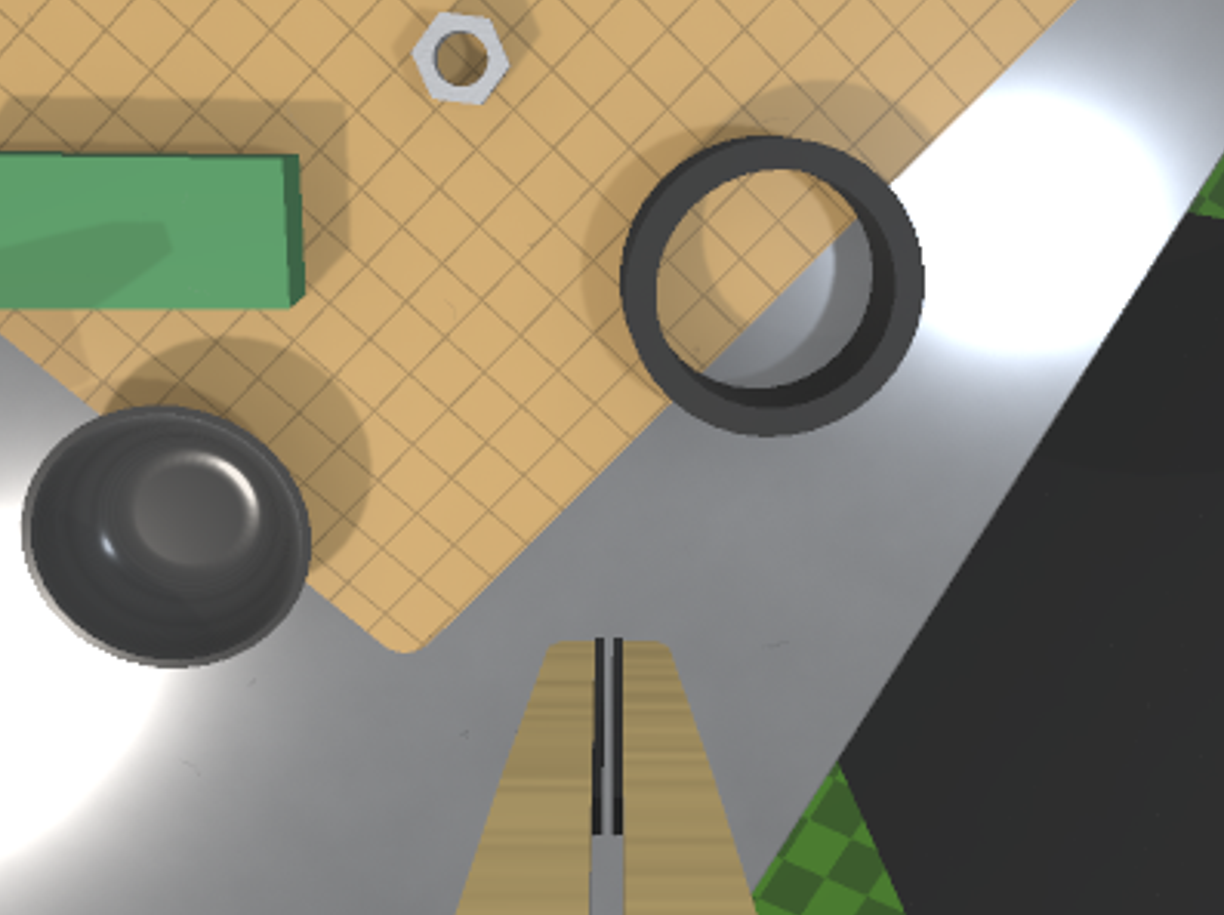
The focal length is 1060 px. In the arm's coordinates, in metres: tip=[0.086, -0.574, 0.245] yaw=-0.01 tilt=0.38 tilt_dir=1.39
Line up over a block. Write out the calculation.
Block: pixel (118, 229)
Going straight down, the gripper lands at: (565, 301)
Offset right in the picture ~ -0.132 m
Offset up in the picture ~ 0.027 m
Picture right, in the arm's axes = (cos(yaw), sin(yaw)) = (cos(-0.01), sin(-0.01)) = (1.000, -0.010)
Picture up, in the arm's axes = (-sin(yaw), cos(yaw)) = (0.010, 1.000)
Move = offset right * picture right + offset up * picture up = -0.132 * (1.000, -0.010) + 0.027 * (0.010, 1.000) = (-0.132, 0.028) m
New position = tip + move = (0.086, -0.574) + (-0.132, 0.028) = (-0.046, -0.546) m
Length of the move = sqrt((-0.132)**2 + 0.028**2) = 0.135 m
Lined up before moving (within 0.02 m)? 0.135 >= 0.02, so no
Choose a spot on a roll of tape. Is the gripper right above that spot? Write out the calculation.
Roll of tape: pixel (867, 340)
Going straight down, the gripper lands at: (565, 301)
Offset right in the picture ~ 0.099 m
Offset up in the picture ~ -0.011 m
Picture right, in the arm's axes = (cos(yaw), sin(yaw)) = (cos(-0.01), sin(-0.01)) = (1.000, -0.010)
Picture up, in the arm's axes = (-sin(yaw), cos(yaw)) = (0.010, 1.000)
Move = offset right * picture right + offset up * picture up = 0.099 * (1.000, -0.010) + (-0.011) * (0.010, 1.000) = (0.099, -0.012) m
New position = tip + move = (0.086, -0.574) + (0.099, -0.012) = (0.185, -0.586) m
Length of the move = sqrt(0.099**2 + (-0.012)**2) = 0.100 m
Lined up (within 0.02 m)? 0.100 >= 0.02, so no
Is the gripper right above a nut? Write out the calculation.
Nut: pixel (430, 56)
Going straight down, the gripper lands at: (565, 301)
Offset right in the picture ~ -0.041 m
Offset up in the picture ~ 0.078 m
Picture right, in the arm's axes = (cos(yaw), sin(yaw)) = (cos(-0.01), sin(-0.01)) = (1.000, -0.010)
Picture up, in the arm's axes = (-sin(yaw), cos(yaw)) = (0.010, 1.000)
Move = offset right * picture right + offset up * picture up = -0.041 * (1.000, -0.010) + 0.078 * (0.010, 1.000) = (-0.040, 0.078) m
New position = tip + move = (0.086, -0.574) + (-0.040, 0.078) = (0.046, -0.496) m
Length of the move = sqrt((-0.040)**2 + 0.078**2) = 0.088 m
Lined up (within 0.02 m)? 0.088 >= 0.02, so no
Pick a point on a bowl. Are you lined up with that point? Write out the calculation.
Bowl: pixel (164, 537)
Going straight down, the gripper lands at: (565, 301)
Offset right in the picture ~ -0.133 m
Offset up in the picture ~ -0.079 m
Picture right, in the arm's axes = (cos(yaw), sin(yaw)) = (cos(-0.01), sin(-0.01)) = (1.000, -0.010)
Picture up, in the arm's axes = (-sin(yaw), cos(yaw)) = (0.010, 1.000)
Move = offset right * picture right + offset up * picture up = -0.133 * (1.000, -0.010) + (-0.079) * (0.010, 1.000) = (-0.134, -0.078) m
New position = tip + move = (0.086, -0.574) + (-0.134, -0.078) = (-0.048, -0.652) m
Length of the move = sqrt((-0.134)**2 + (-0.078)**2) = 0.155 m
Lined up (within 0.02 m)? 0.155 >= 0.02, so no
